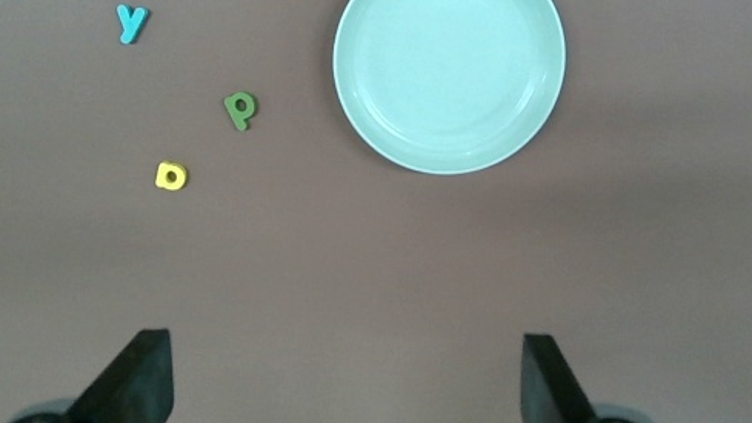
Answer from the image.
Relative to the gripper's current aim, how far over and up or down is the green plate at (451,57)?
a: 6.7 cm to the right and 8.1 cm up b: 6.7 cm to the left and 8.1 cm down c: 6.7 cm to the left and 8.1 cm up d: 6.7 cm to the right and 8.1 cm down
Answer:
a
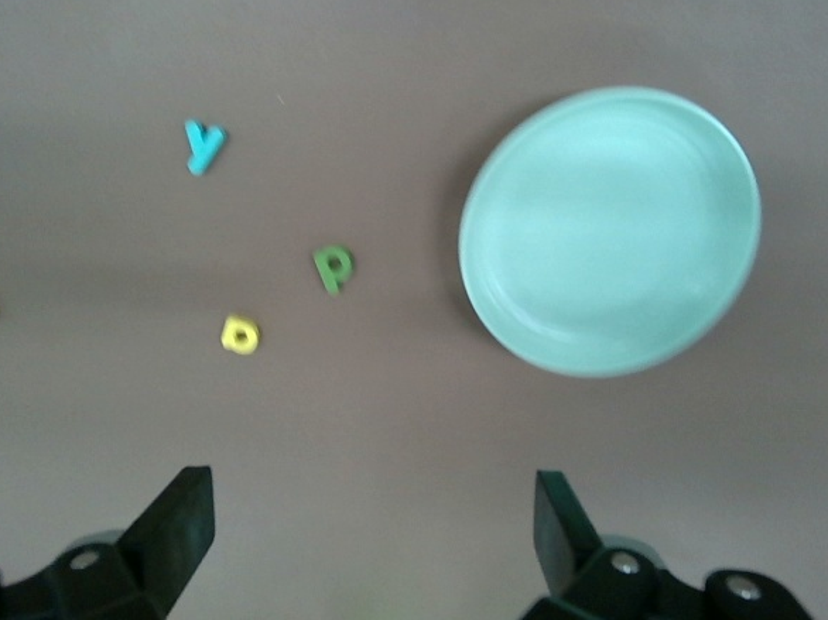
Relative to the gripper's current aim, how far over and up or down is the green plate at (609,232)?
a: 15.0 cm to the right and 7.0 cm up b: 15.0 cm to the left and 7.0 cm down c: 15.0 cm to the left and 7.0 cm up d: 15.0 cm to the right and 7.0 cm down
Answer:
a
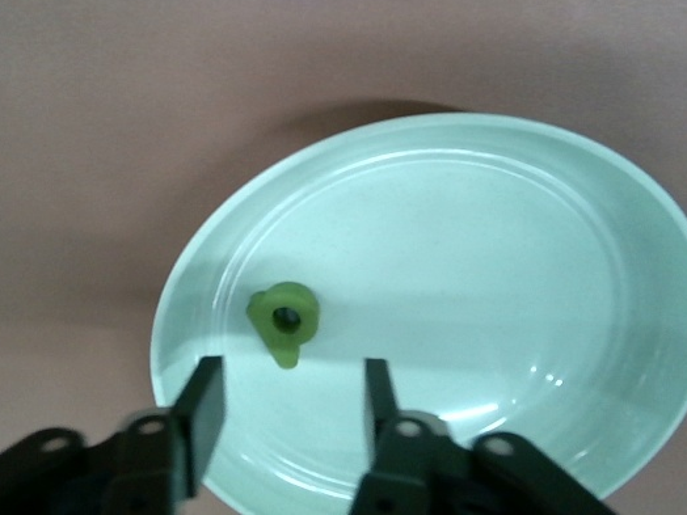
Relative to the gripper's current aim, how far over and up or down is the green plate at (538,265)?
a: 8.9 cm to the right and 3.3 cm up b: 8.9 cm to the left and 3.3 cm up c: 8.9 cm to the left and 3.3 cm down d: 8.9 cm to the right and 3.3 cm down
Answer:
a
